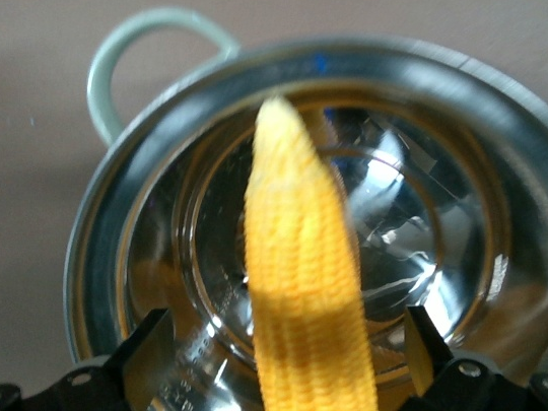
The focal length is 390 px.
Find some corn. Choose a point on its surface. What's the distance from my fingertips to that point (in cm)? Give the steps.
Where the fingertips would meet: pixel (291, 312), depth ≈ 16.4 cm
Corn: pixel (311, 339), depth ≈ 16.0 cm
Forward = object depth - fingertip depth = 16.0 - 16.4 = -0.4 cm
Right of the fingertips ≈ 0.8 cm
Down from the fingertips ≈ 1.0 cm
Distance = √(forward² + right² + down²) = √((-0.4)² + 0.8² + 1.0²) = 1.3 cm
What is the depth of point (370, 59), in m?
0.177
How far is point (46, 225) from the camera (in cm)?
32.6
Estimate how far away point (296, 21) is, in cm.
28.2
